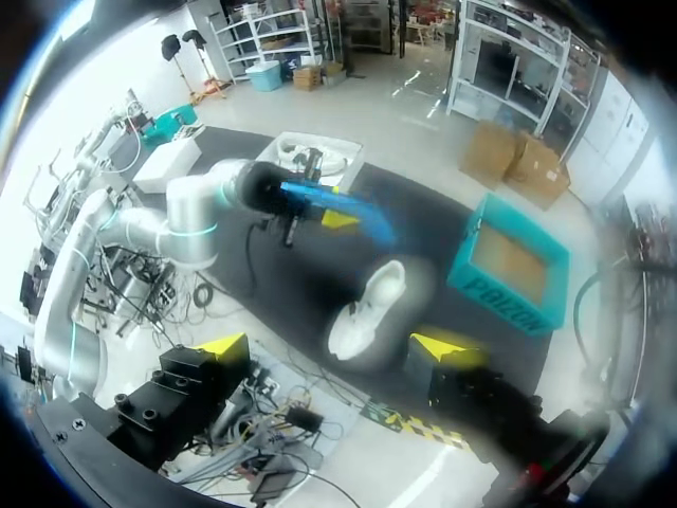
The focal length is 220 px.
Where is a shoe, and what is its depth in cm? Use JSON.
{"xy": [364, 310], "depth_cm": 52.4}
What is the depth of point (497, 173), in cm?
143.9
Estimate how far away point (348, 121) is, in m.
2.221
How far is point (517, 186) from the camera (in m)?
1.505
